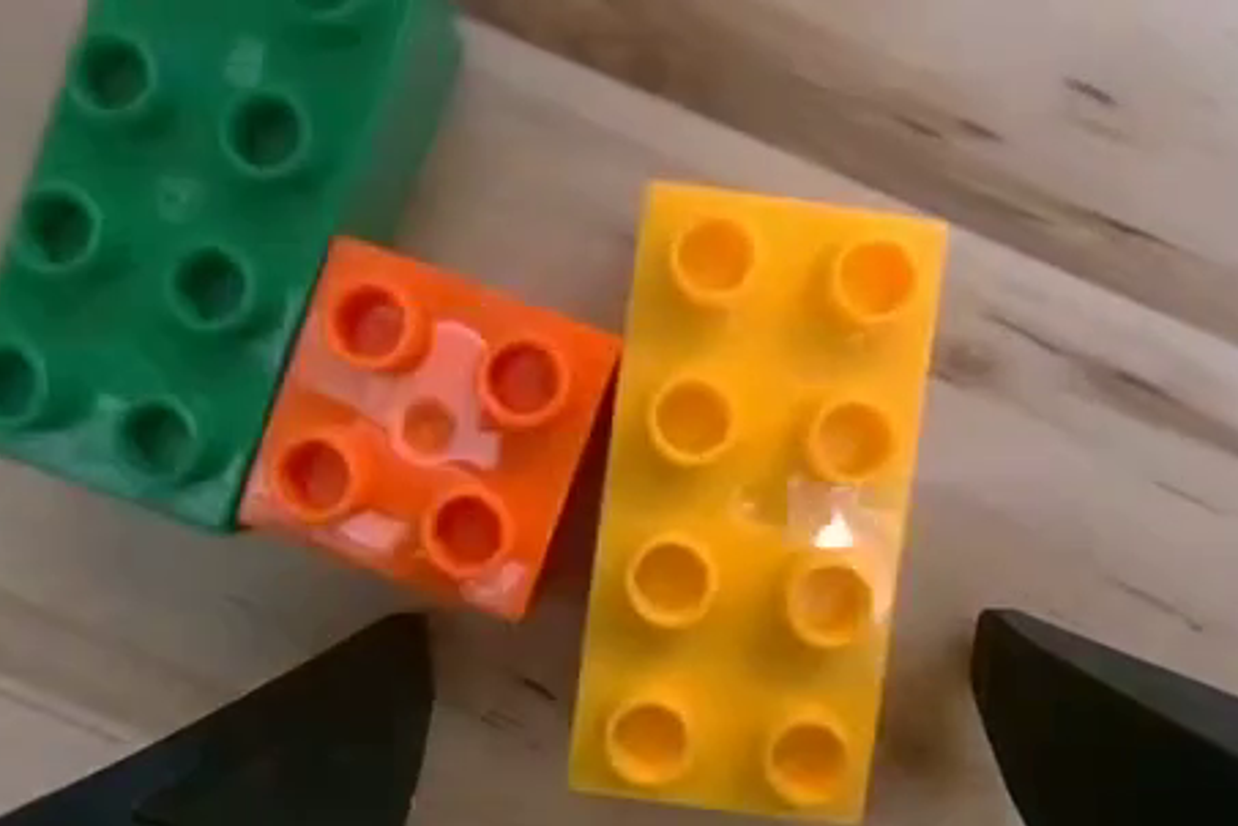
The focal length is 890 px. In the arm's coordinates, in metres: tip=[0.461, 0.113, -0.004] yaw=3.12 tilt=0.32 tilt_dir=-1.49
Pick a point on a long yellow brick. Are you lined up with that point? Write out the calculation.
Long yellow brick: at (763, 493)
Where the gripper would land: (714, 643)
Gap right in the image ≈ 0.004 m
Gap up in the image ≈ 0.019 m
Image right, in the arm's axes = (cos(yaw), sin(yaw)) = (cos(3.12), sin(3.12)) = (-1.000, 0.022)
Image up, in the arm's axes = (-sin(yaw), cos(yaw)) = (-0.022, -1.000)
Move = gap right × image right + gap up × image up = 0.004 × (-1.000, 0.022) + 0.019 × (-0.022, -1.000) = (-0.004, -0.019) m
New position = tip + move = (0.461, 0.113) + (-0.004, -0.019) = (0.457, 0.094) m
Length of the move = √((-0.004)² + (-0.019)²) = 0.019 m
Lined up (within 0.02 m)? 0.019 < 0.02, so yes
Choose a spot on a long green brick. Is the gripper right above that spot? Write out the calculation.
Long green brick: at (189, 231)
Where the gripper would land: (714, 643)
Gap right in the image ≈ -0.053 m
Gap up in the image ≈ 0.046 m
Image right, in the arm's axes = (cos(yaw), sin(yaw)) = (cos(3.12), sin(3.12)) = (-1.000, 0.022)
Image up, in the arm's axes = (-sin(yaw), cos(yaw)) = (-0.022, -1.000)
Move = gap right × image right + gap up × image up = -0.053 × (-1.000, 0.022) + 0.046 × (-0.022, -1.000) = (0.052, -0.047) m
New position = tip + move = (0.461, 0.113) + (0.052, -0.047) = (0.513, 0.066) m
Length of the move = √(0.052² + (-0.047)²) = 0.070 m
Lined up (within 0.02 m)? 0.070 ≥ 0.02, so no
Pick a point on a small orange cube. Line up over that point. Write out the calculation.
Small orange cube: at (427, 452)
Where the gripper would land: (714, 643)
Gap right in the image ≈ -0.030 m
Gap up in the image ≈ 0.023 m
Image right, in the arm's axes = (cos(yaw), sin(yaw)) = (cos(3.12), sin(3.12)) = (-1.000, 0.022)
Image up, in the arm's axes = (-sin(yaw), cos(yaw)) = (-0.022, -1.000)
Move = gap right × image right + gap up × image up = -0.030 × (-1.000, 0.022) + 0.023 × (-0.022, -1.000) = (0.029, -0.024) m
New position = tip + move = (0.461, 0.113) + (0.029, -0.024) = (0.490, 0.089) m
Length of the move = √(0.029² + (-0.024)²) = 0.038 m
Already lined up (within 0.02 m)? 0.038 ≥ 0.02, so no
